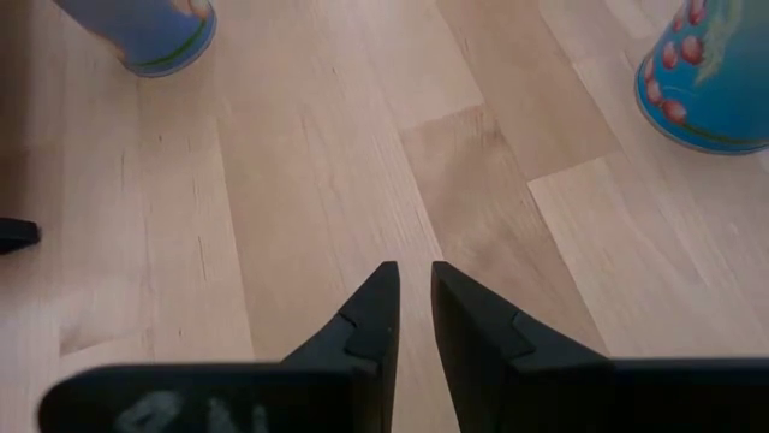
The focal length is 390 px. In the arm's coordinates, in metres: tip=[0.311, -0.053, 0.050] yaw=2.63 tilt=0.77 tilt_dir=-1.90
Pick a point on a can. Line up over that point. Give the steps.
Can: at (703, 71)
Where the gripper would land: (434, 314)
Offset right in the image ≈ 0.108 m
Offset up in the image ≈ 0.083 m
Image right, in the arm's axes = (cos(yaw), sin(yaw)) = (cos(2.63), sin(2.63)) = (-0.872, 0.490)
Image up, in the arm's axes = (-sin(yaw), cos(yaw)) = (-0.490, -0.872)
Move = offset right × image right + offset up × image up = 0.108 × (-0.872, 0.490) + 0.083 × (-0.490, -0.872) = (-0.135, -0.019) m
Target = tip + move = (0.311, -0.053) + (-0.135, -0.019) = (0.176, -0.072) m
Length of the move = √((-0.135)² + (-0.019)²) = 0.136 m
Lined up already (within 0.02 m)? 0.136 ≥ 0.02, so no
